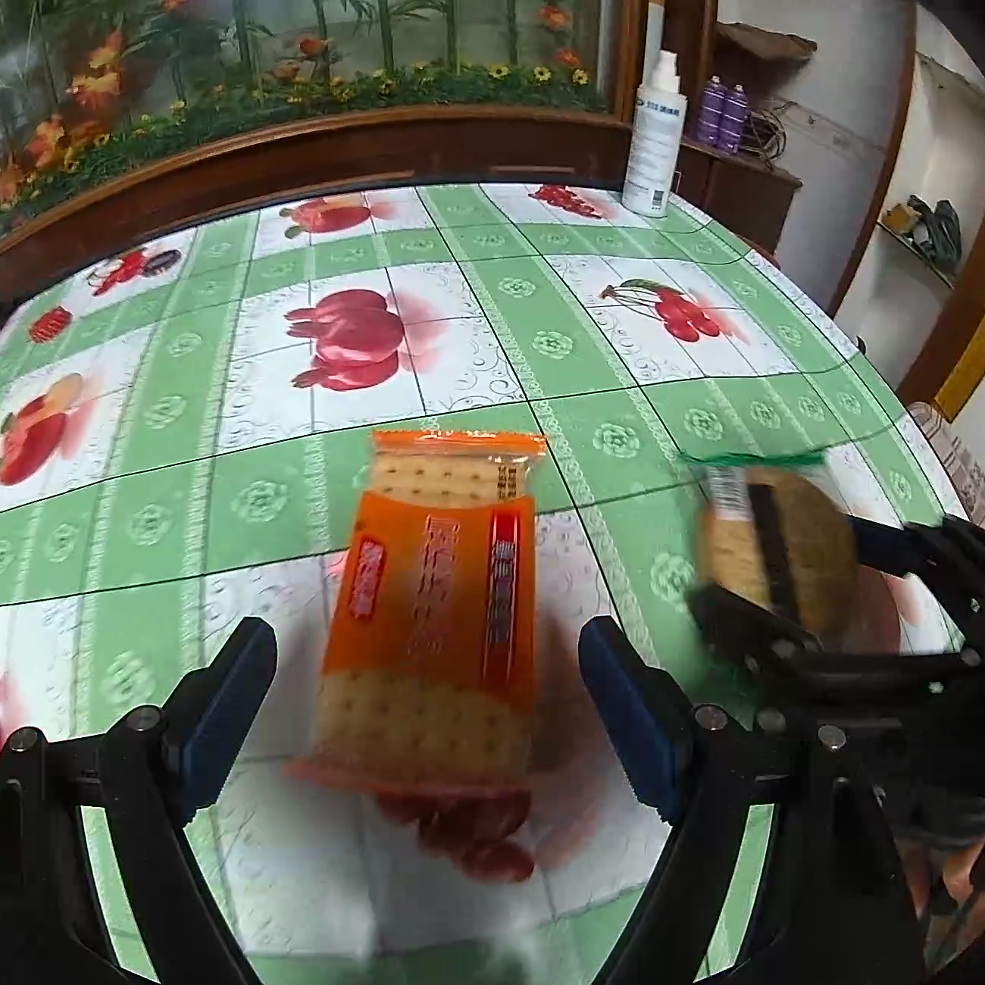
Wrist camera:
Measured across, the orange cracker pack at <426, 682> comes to 2.2 inches.
